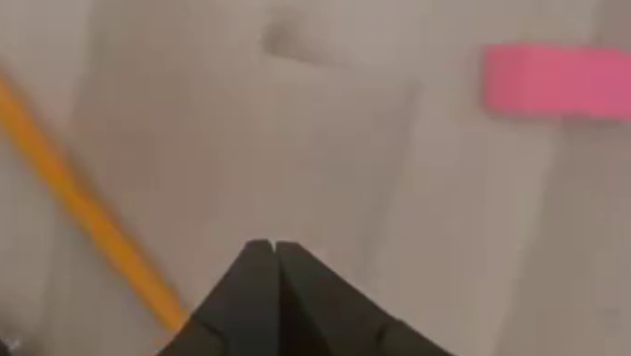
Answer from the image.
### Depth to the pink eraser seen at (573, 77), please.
18.2 centimeters

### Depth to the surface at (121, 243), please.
15.3 centimeters

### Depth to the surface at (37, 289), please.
15.1 centimeters

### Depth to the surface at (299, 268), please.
8.7 centimeters

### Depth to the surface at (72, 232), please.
15.1 centimeters

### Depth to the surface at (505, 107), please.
18.0 centimeters

